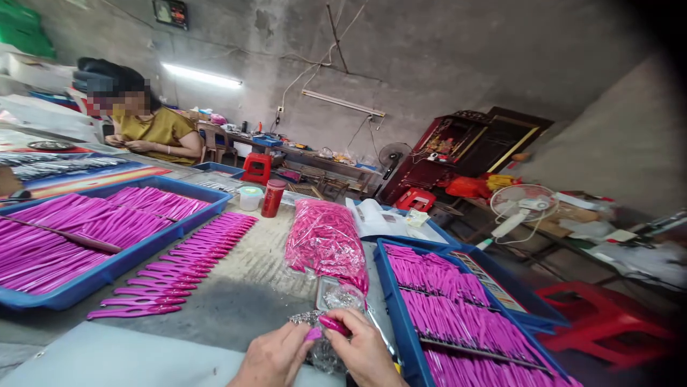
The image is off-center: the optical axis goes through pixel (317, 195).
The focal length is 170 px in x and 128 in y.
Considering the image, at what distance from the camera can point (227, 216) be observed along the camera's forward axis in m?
0.572

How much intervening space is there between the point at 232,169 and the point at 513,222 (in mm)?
2493

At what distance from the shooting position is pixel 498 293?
0.674 metres

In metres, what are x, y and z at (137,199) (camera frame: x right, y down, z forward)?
(-0.497, 0.013, 0.462)

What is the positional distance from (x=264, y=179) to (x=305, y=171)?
0.663 meters

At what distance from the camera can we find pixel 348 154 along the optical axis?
264.4cm

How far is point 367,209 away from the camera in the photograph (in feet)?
2.461

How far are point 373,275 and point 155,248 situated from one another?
573mm

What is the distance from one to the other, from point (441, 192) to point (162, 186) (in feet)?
12.697

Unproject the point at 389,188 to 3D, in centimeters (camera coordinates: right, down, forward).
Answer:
(129.7, -17.1, 295.8)

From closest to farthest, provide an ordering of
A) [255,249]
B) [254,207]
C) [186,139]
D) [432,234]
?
[255,249] < [254,207] < [432,234] < [186,139]

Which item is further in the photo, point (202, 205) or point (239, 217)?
point (239, 217)

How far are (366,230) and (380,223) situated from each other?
10.7cm

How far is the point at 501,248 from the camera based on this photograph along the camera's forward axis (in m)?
2.340

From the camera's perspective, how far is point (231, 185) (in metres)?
0.814

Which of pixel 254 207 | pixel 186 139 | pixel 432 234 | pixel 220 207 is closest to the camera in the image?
pixel 220 207

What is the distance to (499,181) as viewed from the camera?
222.7 cm

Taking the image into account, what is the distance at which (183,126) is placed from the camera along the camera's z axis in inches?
39.13

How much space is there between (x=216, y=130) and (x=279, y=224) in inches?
83.13

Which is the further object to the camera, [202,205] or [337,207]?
[337,207]

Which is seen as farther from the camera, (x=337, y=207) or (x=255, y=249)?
(x=337, y=207)

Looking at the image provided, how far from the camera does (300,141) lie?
2845mm

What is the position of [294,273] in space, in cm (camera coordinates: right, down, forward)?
(-5.6, 26.6, 42.8)
